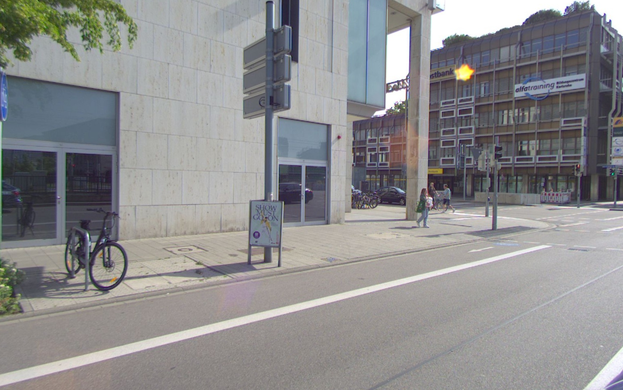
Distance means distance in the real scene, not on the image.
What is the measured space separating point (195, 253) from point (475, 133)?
2102 inches

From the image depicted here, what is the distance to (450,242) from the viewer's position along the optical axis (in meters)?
11.9

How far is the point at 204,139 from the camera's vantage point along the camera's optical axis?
11.3 metres

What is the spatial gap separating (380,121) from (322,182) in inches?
2290

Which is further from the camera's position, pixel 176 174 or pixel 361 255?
pixel 176 174

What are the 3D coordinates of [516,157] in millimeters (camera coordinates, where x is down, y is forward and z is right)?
(-4458, 51385, 25350)

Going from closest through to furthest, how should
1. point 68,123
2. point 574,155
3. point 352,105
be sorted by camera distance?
point 68,123 < point 352,105 < point 574,155

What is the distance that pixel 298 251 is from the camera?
9.46 metres

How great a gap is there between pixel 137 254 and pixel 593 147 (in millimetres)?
52325

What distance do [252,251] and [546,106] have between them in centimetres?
5170

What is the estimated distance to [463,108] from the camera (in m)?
57.4

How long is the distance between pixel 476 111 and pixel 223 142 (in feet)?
165

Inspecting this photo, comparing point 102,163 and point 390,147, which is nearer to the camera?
point 102,163

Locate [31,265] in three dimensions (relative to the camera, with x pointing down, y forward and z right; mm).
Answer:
(1202, 6966, -5006)

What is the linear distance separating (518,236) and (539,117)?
42.5 meters

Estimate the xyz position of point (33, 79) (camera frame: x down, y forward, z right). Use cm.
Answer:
(-244, 853, -611)

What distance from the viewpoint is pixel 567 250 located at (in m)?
10.5

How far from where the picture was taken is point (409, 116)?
19546mm

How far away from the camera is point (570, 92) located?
48149 mm

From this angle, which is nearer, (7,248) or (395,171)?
(7,248)

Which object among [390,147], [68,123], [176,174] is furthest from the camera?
[390,147]

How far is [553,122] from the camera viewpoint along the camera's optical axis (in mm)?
49391

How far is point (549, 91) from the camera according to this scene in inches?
1906
